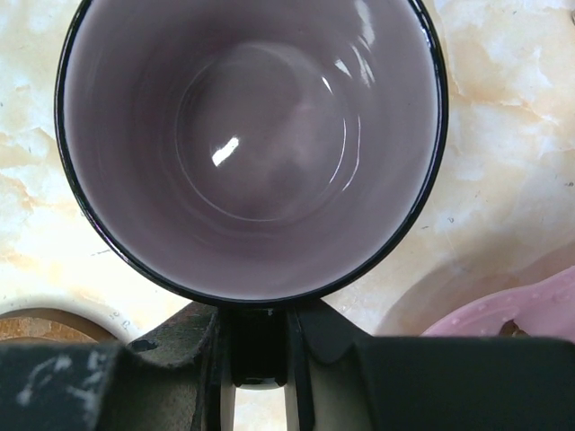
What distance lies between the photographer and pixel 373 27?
105 mm

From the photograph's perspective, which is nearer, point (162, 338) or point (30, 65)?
point (162, 338)

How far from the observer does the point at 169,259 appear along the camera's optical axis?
0.10 meters

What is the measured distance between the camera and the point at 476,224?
0.586ft

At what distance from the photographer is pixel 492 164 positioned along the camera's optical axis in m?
0.17

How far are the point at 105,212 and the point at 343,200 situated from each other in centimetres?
7.6

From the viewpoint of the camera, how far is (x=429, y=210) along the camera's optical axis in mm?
178

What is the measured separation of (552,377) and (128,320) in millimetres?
184

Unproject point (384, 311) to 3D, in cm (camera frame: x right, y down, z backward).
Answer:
(4.5, 4.5, -18.4)

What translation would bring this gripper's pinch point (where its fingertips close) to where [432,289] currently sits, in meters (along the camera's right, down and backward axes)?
(0.077, 0.013, -0.034)

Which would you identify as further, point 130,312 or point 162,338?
point 130,312

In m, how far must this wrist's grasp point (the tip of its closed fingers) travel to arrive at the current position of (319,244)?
0.04

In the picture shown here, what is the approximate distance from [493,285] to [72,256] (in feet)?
0.65

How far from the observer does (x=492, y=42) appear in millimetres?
168

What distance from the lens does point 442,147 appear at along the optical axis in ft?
0.31

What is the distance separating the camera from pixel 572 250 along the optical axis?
7.10 inches

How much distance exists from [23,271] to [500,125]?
0.23 metres

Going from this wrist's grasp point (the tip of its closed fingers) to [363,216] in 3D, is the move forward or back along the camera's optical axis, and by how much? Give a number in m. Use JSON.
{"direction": "back", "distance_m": 0.036}

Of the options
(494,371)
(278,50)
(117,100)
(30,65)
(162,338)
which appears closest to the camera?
(494,371)

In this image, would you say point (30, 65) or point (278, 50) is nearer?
point (278, 50)

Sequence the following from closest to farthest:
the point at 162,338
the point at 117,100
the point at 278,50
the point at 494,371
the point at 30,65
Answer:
the point at 494,371 < the point at 162,338 < the point at 117,100 < the point at 278,50 < the point at 30,65

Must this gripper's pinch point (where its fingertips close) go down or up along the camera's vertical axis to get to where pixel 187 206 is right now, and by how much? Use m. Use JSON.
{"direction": "up", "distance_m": 0.025}

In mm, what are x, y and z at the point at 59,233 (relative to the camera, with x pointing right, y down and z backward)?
(-107, 8, -177)

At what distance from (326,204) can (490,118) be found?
3.45 inches

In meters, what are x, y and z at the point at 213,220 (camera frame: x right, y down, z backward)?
(-0.027, 0.002, -0.141)

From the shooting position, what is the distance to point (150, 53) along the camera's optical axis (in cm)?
11.3
